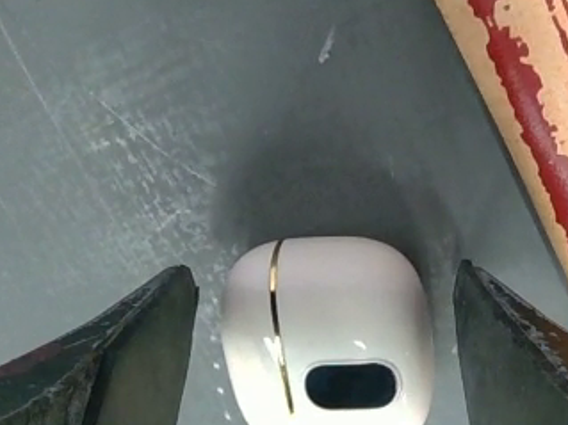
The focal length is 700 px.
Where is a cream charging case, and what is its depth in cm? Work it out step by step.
Position in the image: (328, 331)
Edges: (223, 345), (431, 345)
Span in the image = 431 - 223 = 208 px
Actual span ≈ 4.4 cm
Depth = focal length * actual span / span in the image = 700 * 4.4 / 208 = 14.8 cm
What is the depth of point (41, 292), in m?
0.173
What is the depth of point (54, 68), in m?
0.145
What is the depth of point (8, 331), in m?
0.180
